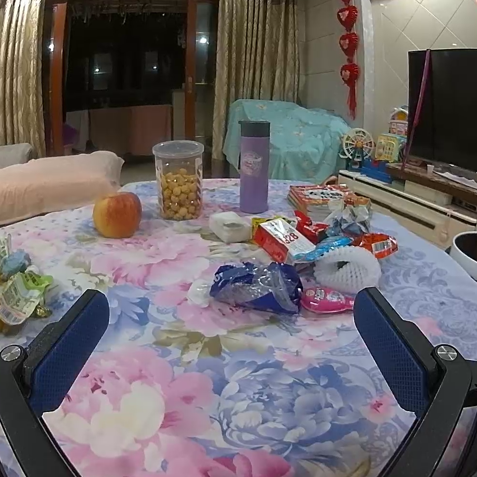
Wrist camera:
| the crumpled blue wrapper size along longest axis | 0.104 m |
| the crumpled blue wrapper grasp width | 0.051 m |
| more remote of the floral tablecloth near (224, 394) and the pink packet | the pink packet |
